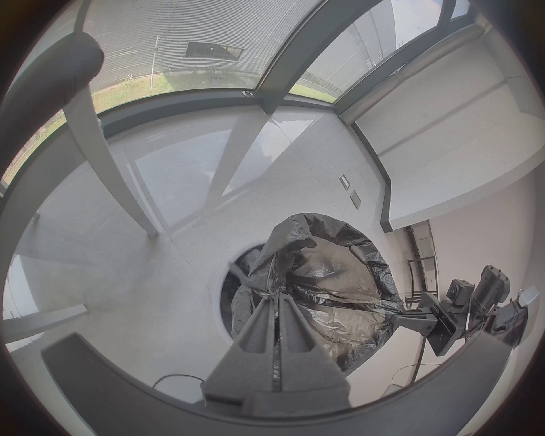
### How far from the camera would you say the spot at pixel (230, 245) is?
It's roughly 18.7 inches from the lens.

### Camera distance of the spot at pixel (268, 129)?
Close to 30.3 inches.

### I want to know how far the spot at pixel (230, 245) is from the spot at pixel (240, 152).
Around 15.9 inches.

### Do you think the spot at pixel (373, 119) or the spot at pixel (341, 176) is closer to the camera?
the spot at pixel (341, 176)

### From where the camera sits, does the spot at pixel (216, 193) lie nearer than the spot at pixel (240, 152)?
Yes.

